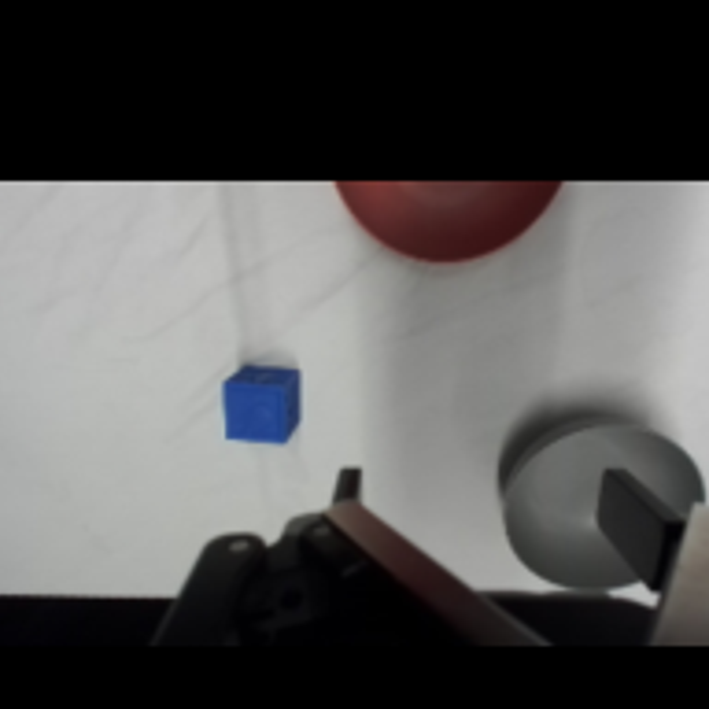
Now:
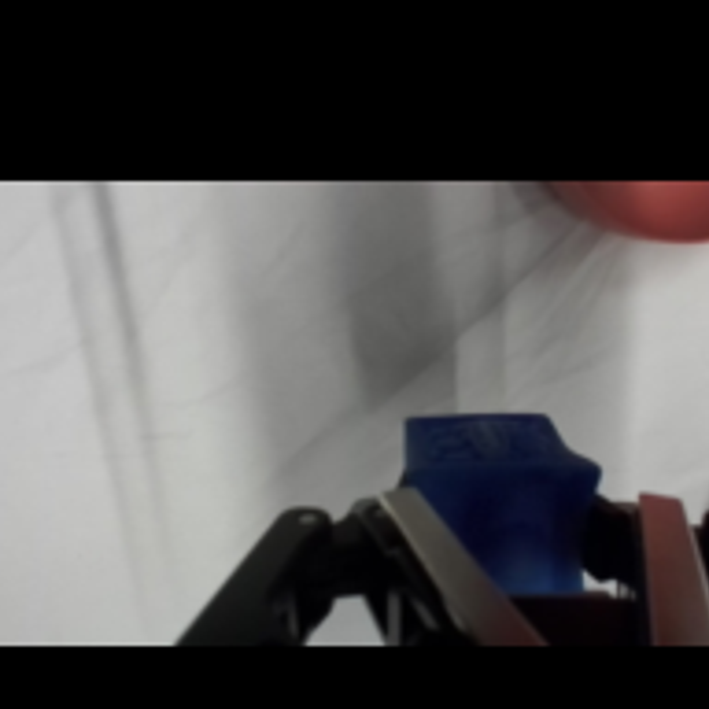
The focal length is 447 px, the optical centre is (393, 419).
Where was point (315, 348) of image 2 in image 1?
[218, 308]
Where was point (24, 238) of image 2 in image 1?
[24, 221]
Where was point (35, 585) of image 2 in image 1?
[51, 447]
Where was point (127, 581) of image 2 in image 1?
[107, 451]
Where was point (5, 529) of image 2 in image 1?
[30, 411]
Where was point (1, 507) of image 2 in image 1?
[27, 396]
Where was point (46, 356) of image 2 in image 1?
[45, 301]
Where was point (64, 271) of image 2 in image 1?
[51, 245]
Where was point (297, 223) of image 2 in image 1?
[201, 219]
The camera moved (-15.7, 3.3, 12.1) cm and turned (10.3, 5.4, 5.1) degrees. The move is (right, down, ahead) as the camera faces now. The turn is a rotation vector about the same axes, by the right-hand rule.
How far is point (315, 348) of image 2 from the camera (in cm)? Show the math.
In image 1: (218, 308)
Lens distortion: small
Without the rotation = (218, 308) rotated by (-10.3, -5.4, -5.1) degrees = (167, 406)
Parallax in x = 167 - 315 = -148 px
Pixels from centre = 167 - 393 = -226 px
Depth = (focal length · move right - pixels from centre · move ahead) / parallax = (447 · (-15.7) - (-226) · 12.1) / (-148) = (-7017.9 - (-2734.6)) / (-148) = -4283.3 / (-148) = 28.9 cm
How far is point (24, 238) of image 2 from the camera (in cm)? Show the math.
In image 1: (24, 221)
Lens distortion: small
Without the rotation = (24, 221) rotated by (-10.3, -5.4, -5.1) degrees = (-42, 334)
Parallax in y = 334 - 238 = 96 px
Pixels from centre = 334 - 419 = -85 px
Depth = (focal length · move down - pixels from centre · move ahead) / parallax = (447 · 3.3 - (-85) · 12.1) / 96 = (1475.1 - (-1028.5)) / 96 = 2503.6 / 96 = 26.1 cm
